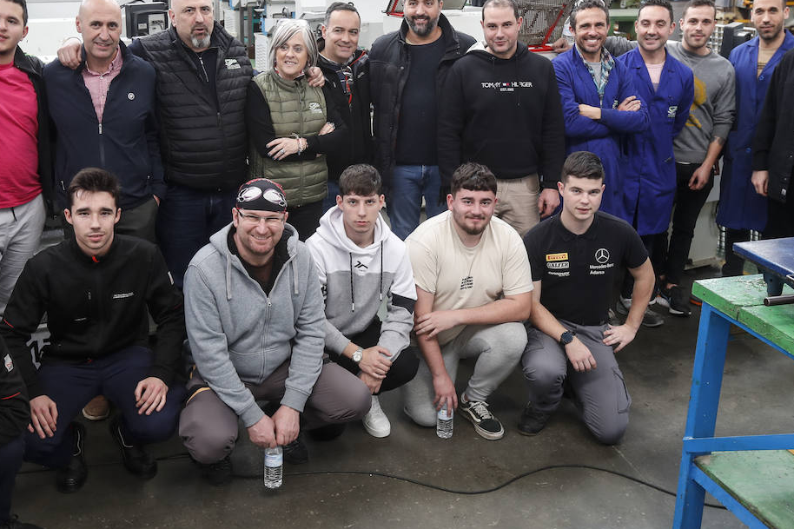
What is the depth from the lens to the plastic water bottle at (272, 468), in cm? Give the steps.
Opposite edges: (274, 446), (272, 490)
Actual span parallel to the image plane ~ 14.6 cm
Span in pixels = sqrt((274 - 272)**2 + (490 - 446)**2) = 44 px
Focal length ~ 850 px
Distance = focal length * actual span / span in pixels = 850 * 14.6 / 44 = 282.0 cm
